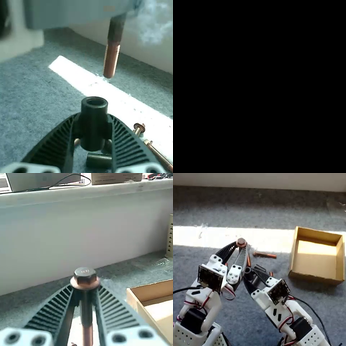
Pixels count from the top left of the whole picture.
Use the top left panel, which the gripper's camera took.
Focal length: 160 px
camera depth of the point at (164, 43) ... 17.3in
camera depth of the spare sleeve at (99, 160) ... 8.5in
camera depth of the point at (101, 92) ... 14.3in
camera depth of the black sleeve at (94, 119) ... 4.1in
